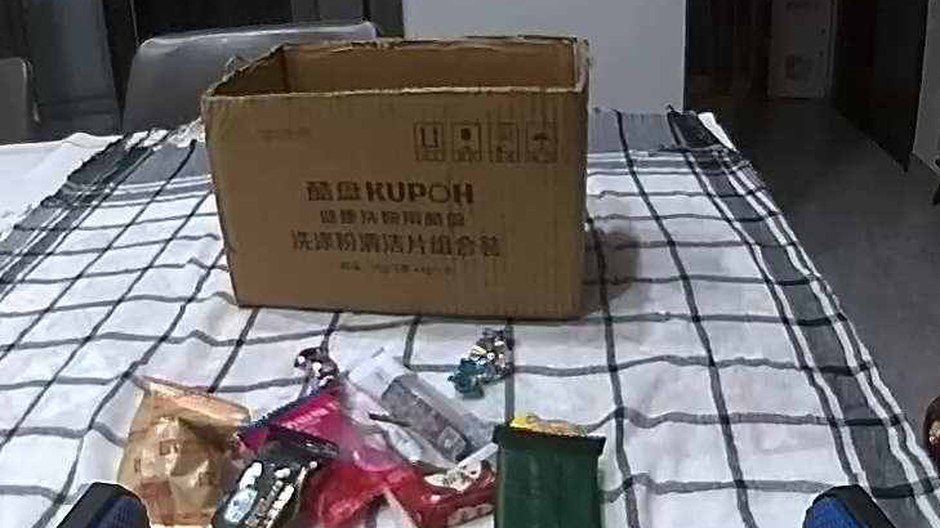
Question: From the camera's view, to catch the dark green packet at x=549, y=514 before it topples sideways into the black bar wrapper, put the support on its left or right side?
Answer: left

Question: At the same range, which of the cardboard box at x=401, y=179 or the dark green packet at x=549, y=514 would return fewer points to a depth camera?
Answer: the dark green packet

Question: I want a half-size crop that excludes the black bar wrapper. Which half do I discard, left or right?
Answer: left

